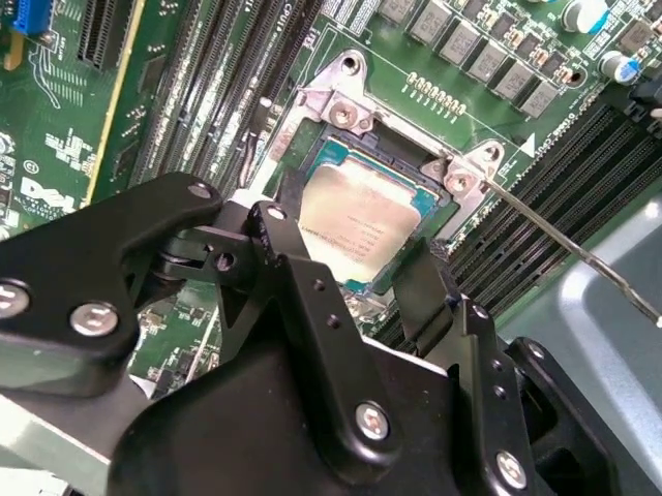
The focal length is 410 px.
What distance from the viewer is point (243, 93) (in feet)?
0.42

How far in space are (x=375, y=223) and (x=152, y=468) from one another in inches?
4.36

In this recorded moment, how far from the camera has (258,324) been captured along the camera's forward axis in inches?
3.68

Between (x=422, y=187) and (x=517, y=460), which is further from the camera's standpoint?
(x=422, y=187)

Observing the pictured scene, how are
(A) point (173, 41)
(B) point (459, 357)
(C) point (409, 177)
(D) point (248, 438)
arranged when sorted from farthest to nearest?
(C) point (409, 177)
(A) point (173, 41)
(B) point (459, 357)
(D) point (248, 438)

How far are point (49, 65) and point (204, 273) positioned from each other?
89mm

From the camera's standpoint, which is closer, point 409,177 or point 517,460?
point 517,460

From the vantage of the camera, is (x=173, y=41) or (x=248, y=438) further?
(x=173, y=41)

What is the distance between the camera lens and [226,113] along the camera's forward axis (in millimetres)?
132

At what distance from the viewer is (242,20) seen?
0.12 metres

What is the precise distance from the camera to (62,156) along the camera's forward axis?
0.14 metres

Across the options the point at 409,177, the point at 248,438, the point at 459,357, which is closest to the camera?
the point at 248,438

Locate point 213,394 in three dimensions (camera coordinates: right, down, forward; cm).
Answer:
(-1.8, 2.3, 6.2)

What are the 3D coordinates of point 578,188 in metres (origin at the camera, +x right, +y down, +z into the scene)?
(0.088, -0.020, 0.144)

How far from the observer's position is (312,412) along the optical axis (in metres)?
0.07

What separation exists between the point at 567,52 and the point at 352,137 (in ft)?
0.23

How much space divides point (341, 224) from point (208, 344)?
100 mm

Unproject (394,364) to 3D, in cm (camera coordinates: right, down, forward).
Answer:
(1.4, 2.5, 8.6)

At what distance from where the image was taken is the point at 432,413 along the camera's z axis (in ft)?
0.26

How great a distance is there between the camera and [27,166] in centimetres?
14.7

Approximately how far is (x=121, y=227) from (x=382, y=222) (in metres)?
0.09

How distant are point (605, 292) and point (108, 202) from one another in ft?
0.56

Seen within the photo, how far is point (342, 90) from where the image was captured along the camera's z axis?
12.7cm
